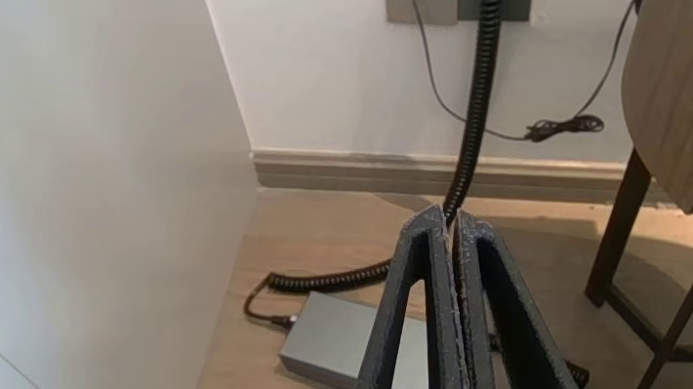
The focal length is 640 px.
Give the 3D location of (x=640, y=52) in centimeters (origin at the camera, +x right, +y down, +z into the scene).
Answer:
(19.4, -9.4, 41.2)

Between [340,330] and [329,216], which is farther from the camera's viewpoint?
[329,216]

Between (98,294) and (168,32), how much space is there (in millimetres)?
287

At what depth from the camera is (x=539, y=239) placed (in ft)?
2.977

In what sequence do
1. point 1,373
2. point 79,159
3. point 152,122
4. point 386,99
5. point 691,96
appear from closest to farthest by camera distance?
point 691,96, point 1,373, point 79,159, point 152,122, point 386,99

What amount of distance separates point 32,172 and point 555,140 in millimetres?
649

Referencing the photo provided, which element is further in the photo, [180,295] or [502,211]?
[502,211]

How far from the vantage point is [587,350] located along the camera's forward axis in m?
0.776

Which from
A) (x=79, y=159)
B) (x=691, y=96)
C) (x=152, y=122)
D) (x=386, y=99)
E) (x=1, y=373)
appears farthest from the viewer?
(x=386, y=99)

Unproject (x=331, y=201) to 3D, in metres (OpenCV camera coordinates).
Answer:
(-0.021, 0.012, 0.979)

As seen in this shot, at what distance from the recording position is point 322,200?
3.228 ft

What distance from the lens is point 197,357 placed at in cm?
79.2

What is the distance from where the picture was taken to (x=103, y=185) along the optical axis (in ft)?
1.929

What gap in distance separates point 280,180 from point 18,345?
0.554 metres

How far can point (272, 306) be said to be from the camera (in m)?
0.859

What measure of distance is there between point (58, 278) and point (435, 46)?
1.630ft

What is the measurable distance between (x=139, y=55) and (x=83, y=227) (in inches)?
7.22

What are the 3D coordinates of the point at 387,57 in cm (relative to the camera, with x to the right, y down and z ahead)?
(5.2, -17.0, 80.7)

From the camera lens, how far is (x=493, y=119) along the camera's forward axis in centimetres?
85.6

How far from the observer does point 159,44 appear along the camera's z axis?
26.91 inches

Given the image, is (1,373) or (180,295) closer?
(1,373)

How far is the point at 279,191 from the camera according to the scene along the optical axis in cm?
100.5

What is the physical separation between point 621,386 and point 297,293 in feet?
1.432
